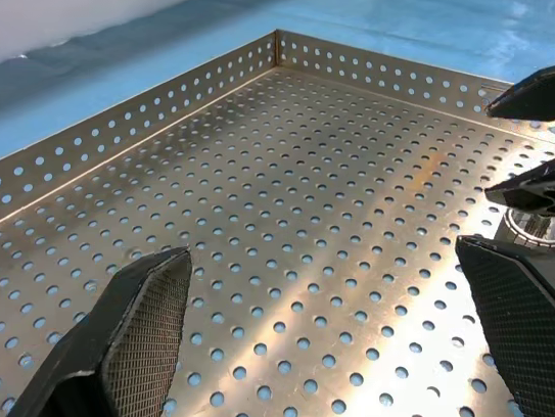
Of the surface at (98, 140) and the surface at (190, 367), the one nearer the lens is the surface at (190, 367).
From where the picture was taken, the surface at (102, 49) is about fifty-three centimetres away.
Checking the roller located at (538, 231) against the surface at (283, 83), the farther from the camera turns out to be the surface at (283, 83).
